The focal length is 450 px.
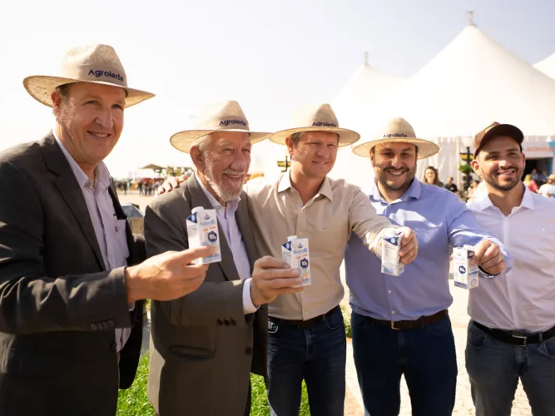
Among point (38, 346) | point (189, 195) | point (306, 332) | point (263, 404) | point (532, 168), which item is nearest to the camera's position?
point (38, 346)

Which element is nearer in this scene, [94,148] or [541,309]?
[94,148]

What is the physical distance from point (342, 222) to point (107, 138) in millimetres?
1694

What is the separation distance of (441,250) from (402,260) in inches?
28.6

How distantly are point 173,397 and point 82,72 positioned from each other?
167cm

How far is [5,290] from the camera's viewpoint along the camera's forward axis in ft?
5.22

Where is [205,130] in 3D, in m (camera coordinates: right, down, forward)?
(-0.43, -0.47, 2.72)

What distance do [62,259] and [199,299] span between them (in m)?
0.64

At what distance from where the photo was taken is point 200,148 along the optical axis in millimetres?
2774

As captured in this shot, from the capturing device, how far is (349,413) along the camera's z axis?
438cm

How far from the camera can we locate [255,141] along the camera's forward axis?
3620 millimetres

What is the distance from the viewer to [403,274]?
10.5 feet

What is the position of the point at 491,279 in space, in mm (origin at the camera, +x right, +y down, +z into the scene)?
(1480, 492, 3105)

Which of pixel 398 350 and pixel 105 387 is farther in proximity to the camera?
pixel 398 350

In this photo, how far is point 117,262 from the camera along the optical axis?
227cm

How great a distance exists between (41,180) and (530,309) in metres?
2.97

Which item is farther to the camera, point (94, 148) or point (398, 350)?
point (398, 350)

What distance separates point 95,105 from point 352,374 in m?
4.35

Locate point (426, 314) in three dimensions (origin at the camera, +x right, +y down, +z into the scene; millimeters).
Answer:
(1048, 745, 3163)

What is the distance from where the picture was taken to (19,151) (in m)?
1.91

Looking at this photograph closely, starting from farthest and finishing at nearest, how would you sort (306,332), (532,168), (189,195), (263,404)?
(532,168) → (263,404) → (306,332) → (189,195)

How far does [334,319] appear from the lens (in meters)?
3.21

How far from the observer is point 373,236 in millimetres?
2997
